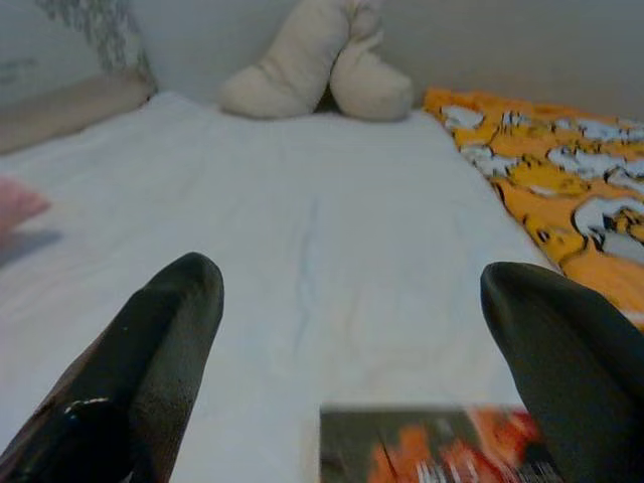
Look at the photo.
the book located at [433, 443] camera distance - 9.5 in
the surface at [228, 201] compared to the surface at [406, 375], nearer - the surface at [406, 375]
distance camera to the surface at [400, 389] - 11.6 in
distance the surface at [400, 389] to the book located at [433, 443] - 2.1 in
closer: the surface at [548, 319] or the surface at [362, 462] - the surface at [548, 319]
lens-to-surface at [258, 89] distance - 37.3 in
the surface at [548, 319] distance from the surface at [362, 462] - 7.7 in
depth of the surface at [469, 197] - 23.8 in
